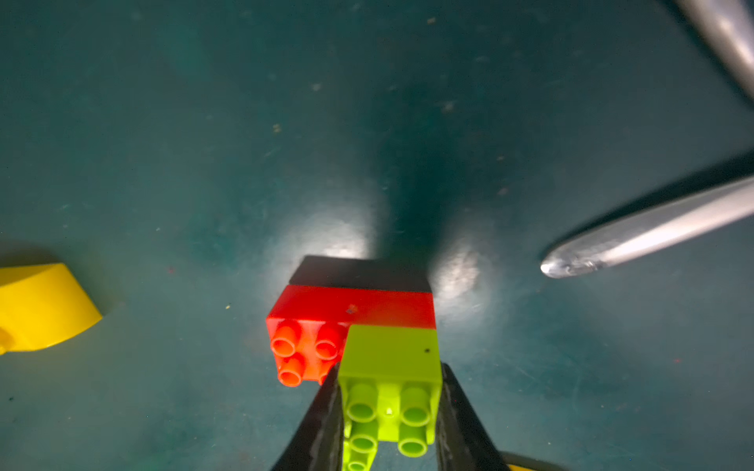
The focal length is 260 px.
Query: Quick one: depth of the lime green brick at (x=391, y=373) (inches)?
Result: 3.2 in
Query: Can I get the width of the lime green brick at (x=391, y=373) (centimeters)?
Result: 3.0 cm
